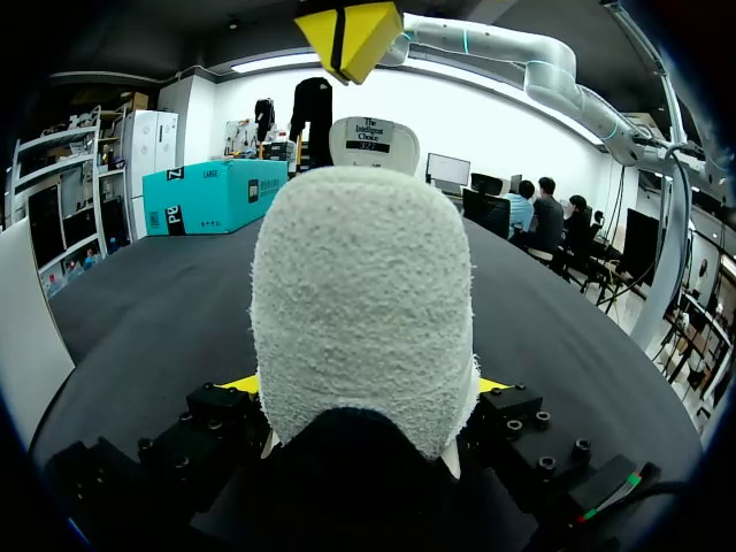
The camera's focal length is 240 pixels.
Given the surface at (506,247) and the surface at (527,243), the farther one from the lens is the surface at (527,243).
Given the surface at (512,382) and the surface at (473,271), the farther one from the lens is the surface at (473,271).
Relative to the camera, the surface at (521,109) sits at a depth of 8.1ft.
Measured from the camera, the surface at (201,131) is 8.0ft away.
